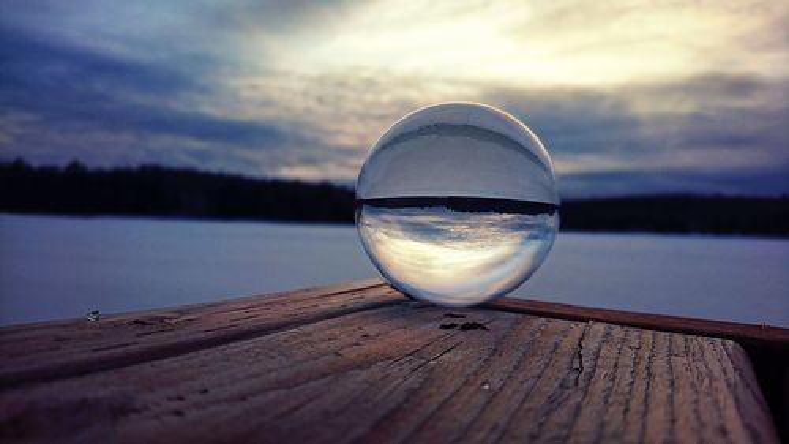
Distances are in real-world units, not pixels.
Question: So how far is the spot at <523, 252> from the spot at <396, 239>?
Answer: distance from the spot at <523, 252> to the spot at <396, 239> is roughly 2 inches

Question: Please tell me the depth of the glass sphere as seen from the camera.
Answer: The distance between the camera and the glass sphere comes out to 13 inches.

Question: Give the depth of the spot at <396, 239> relative to the camera.
Answer: In camera coordinates, the spot at <396, 239> has a depth of 13 inches.

